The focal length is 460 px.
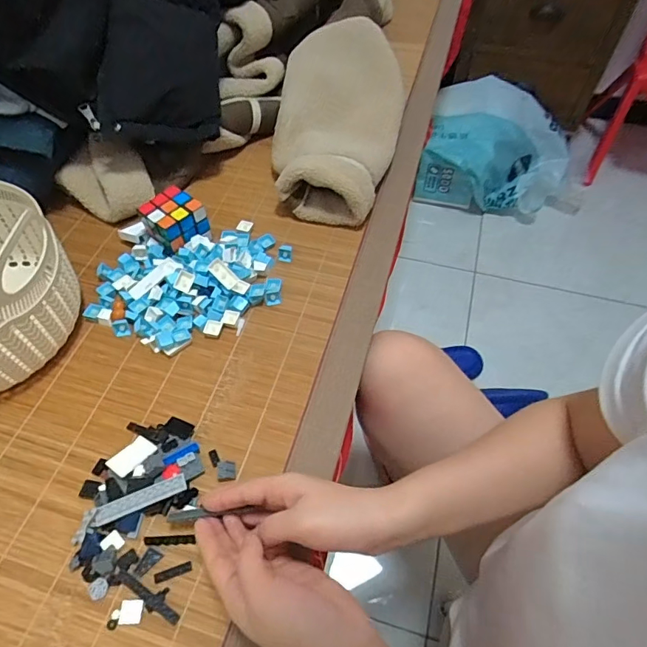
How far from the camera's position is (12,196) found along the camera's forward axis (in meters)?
0.521

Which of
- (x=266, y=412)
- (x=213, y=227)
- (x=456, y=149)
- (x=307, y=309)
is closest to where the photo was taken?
(x=266, y=412)

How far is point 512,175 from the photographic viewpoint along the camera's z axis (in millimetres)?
1411

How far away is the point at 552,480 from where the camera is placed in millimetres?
374

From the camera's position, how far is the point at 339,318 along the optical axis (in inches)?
21.57

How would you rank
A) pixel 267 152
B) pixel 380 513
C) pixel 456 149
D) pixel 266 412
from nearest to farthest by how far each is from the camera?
pixel 380 513, pixel 266 412, pixel 267 152, pixel 456 149

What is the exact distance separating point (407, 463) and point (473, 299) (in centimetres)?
72.2

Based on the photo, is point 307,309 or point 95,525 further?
point 307,309

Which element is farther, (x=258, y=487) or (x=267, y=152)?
(x=267, y=152)

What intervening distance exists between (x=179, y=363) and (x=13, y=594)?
0.245 metres

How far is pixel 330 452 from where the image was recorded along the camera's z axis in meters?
0.461

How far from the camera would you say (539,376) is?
108.1 centimetres

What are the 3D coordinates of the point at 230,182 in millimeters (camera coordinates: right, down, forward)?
(-142, -214, 701)

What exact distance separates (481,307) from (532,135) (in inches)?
22.95

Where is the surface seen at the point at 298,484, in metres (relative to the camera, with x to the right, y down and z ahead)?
(-0.020, 0.124, 0.353)

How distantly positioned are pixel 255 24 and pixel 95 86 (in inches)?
11.12

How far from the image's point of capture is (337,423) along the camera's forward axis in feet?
1.572

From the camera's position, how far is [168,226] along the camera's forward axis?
1.837 feet

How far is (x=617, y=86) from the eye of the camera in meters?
1.372

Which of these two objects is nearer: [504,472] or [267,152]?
[504,472]

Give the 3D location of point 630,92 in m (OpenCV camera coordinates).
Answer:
(0.876, -0.659, 1.317)

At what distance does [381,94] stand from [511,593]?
0.727 metres

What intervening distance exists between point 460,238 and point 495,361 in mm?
386
